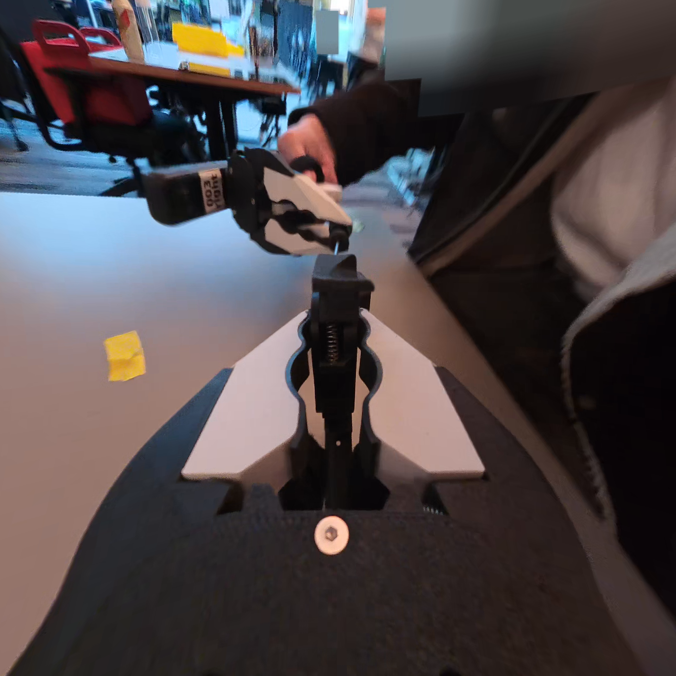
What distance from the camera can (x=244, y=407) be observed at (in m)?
0.079

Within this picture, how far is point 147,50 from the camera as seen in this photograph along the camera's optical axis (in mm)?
1248

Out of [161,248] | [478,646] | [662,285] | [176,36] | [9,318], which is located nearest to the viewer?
[478,646]

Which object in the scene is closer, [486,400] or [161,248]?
[486,400]

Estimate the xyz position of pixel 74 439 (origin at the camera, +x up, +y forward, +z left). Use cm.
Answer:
(-7.0, 19.6, 18.2)

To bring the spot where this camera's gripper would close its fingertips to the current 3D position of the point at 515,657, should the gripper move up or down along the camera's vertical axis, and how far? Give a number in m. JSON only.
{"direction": "down", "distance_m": 0.057}

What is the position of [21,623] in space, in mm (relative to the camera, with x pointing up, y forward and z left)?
(-137, 136, 152)

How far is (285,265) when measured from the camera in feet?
1.217

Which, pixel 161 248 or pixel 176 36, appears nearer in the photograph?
pixel 161 248

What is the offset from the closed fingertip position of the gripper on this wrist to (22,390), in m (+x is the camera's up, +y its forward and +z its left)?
(-0.054, 0.062, 0.238)

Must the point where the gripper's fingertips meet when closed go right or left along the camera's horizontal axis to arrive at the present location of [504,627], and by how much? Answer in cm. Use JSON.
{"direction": "right", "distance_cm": 2.4}

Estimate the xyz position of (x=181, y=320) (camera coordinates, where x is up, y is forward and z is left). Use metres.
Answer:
(0.017, 0.283, 0.157)

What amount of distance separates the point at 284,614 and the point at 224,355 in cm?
24.0

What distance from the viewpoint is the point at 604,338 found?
0.268 metres

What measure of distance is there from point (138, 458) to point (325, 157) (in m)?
0.325

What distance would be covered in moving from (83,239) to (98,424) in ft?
0.927

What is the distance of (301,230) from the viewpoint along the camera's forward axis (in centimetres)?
27.2

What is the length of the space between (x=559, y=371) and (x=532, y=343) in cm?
4.5

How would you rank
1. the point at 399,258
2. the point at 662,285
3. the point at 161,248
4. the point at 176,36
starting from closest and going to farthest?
the point at 662,285
the point at 161,248
the point at 399,258
the point at 176,36

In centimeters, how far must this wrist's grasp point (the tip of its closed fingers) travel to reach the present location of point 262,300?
18.9

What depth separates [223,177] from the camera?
0.926ft

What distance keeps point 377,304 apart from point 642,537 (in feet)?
0.948

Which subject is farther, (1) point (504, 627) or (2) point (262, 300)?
(2) point (262, 300)

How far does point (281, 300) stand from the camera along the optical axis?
0.323 m

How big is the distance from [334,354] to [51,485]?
0.202 metres

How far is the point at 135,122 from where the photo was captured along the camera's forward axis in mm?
1326

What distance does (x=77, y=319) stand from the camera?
0.880ft
